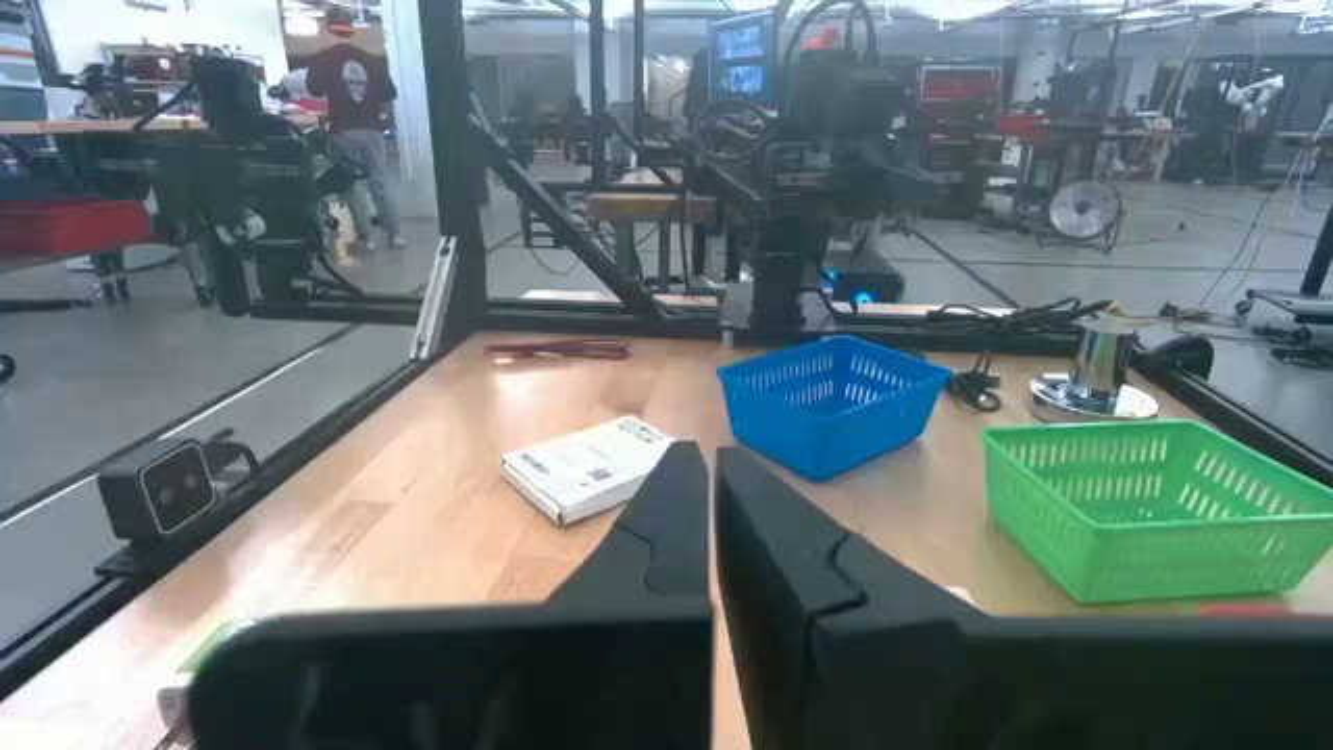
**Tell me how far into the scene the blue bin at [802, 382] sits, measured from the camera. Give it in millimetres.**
Roughly 577mm.

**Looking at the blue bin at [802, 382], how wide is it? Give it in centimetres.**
Roughly 17.0cm.

